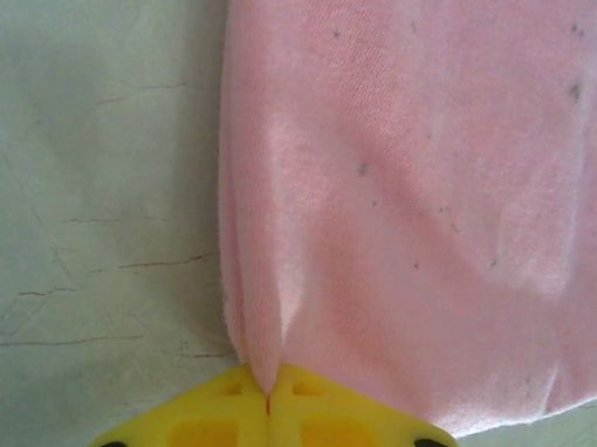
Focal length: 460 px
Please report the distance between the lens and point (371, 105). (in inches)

Roughly 4.2 in.

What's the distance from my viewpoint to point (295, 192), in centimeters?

Roughly 9.7 cm.

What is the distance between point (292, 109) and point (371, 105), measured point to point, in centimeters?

Roughly 2.1 cm.

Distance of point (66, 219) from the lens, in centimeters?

Roughly 7.8 cm.

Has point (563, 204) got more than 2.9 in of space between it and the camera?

Yes.

